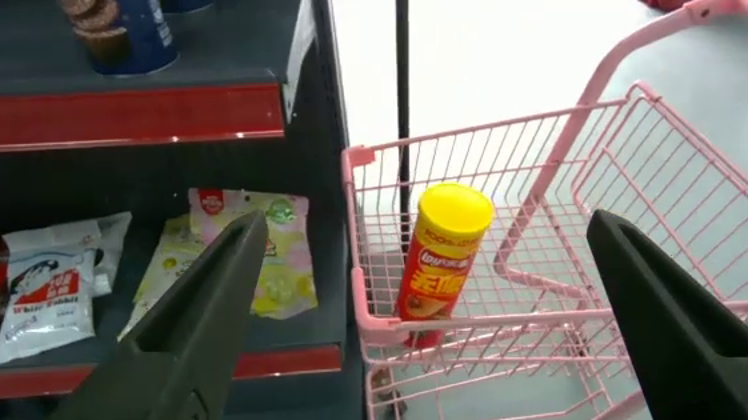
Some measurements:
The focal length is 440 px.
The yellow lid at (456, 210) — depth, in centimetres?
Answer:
39.8
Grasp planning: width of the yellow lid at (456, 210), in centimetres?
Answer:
6.5
